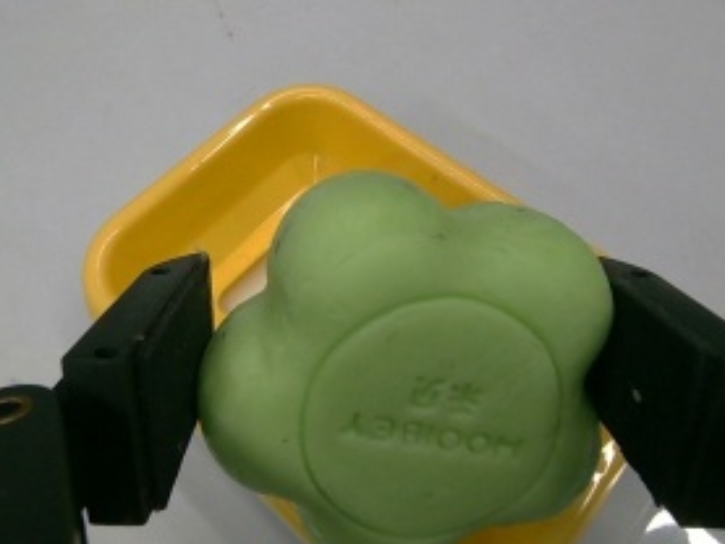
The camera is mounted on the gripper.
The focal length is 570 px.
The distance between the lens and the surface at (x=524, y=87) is 21.2 centimeters.
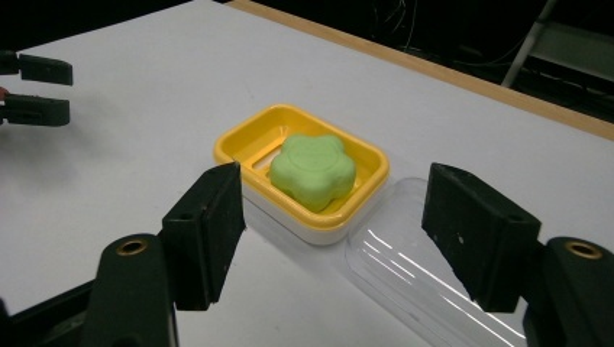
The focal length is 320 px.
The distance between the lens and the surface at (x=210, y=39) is 47.5 centimeters.
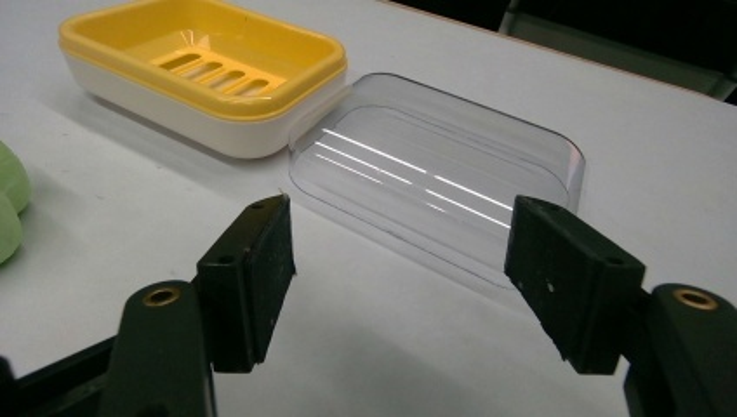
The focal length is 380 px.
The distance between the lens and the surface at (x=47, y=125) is 18.4 centimeters.
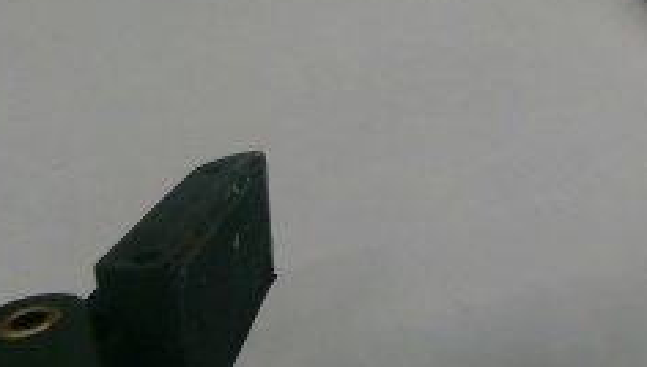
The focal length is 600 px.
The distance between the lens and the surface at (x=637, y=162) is 24.4 centimeters.
